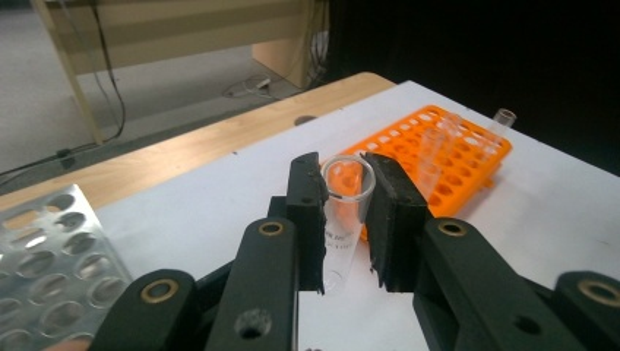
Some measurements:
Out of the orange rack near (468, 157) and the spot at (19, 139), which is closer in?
The orange rack near (468, 157).

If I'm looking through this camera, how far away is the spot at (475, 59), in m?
Estimated at 1.076 m.

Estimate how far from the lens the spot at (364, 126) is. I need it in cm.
Roughly 48.5 cm from the viewpoint.

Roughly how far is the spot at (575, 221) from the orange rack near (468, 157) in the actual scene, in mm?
Roughly 151 mm.

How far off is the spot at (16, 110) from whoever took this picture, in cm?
I'd say 161.1 cm.

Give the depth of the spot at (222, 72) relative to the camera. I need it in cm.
About 210.2 cm.

